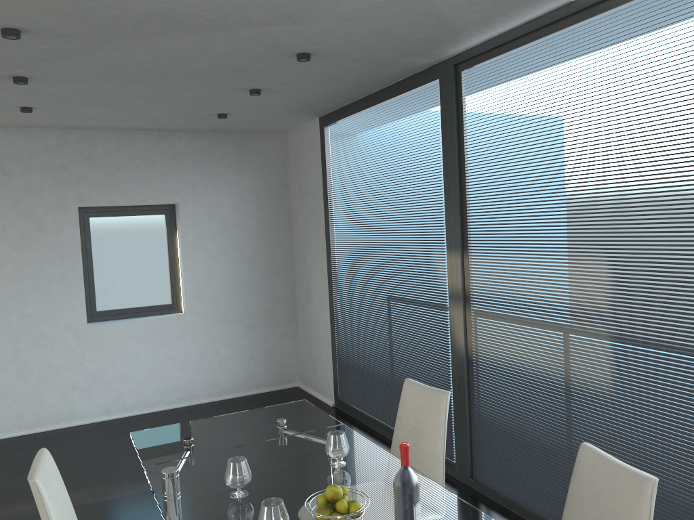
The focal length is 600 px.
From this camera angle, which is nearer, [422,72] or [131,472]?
[422,72]

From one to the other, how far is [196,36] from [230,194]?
3095mm

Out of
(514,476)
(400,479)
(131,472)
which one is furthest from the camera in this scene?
(131,472)

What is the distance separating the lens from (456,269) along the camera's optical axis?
3.79m

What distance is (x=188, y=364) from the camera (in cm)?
595

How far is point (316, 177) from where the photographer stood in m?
5.67

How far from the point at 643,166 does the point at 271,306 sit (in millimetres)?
4375

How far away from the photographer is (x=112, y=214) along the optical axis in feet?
19.0

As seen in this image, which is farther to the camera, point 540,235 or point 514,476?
point 514,476

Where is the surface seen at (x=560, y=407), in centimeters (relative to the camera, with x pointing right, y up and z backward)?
(111, -77, -312)

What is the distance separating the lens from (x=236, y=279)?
614cm

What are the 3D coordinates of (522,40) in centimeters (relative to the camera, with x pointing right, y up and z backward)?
(93, 115, -317)

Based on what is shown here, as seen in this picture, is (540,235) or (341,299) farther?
(341,299)

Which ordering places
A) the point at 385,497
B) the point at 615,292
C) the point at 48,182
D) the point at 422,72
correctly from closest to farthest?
the point at 385,497 → the point at 615,292 → the point at 422,72 → the point at 48,182

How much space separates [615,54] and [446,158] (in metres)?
1.29

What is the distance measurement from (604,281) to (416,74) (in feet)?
6.51

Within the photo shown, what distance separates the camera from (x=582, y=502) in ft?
6.14

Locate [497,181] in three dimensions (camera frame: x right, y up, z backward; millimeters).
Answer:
(857, 451, -3430)

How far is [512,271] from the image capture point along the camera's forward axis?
3319 millimetres

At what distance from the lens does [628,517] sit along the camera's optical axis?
5.56 ft

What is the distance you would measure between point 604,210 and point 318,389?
12.7 feet

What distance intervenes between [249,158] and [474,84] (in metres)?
3.15

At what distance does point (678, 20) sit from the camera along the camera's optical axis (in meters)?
2.40
